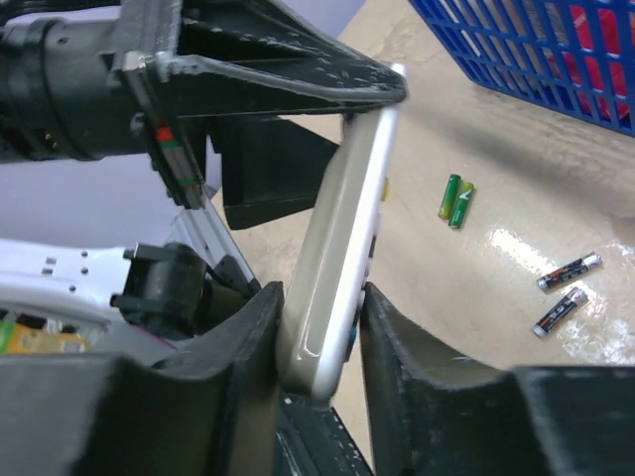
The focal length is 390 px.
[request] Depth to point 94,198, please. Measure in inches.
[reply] 23.7 inches
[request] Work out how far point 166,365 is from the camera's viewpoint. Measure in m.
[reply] 0.074 meters
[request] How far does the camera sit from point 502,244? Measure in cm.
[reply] 32.0 centimeters
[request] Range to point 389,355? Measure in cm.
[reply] 8.5 centimeters
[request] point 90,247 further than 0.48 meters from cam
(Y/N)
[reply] Y
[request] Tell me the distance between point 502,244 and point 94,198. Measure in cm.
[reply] 58.1 centimeters
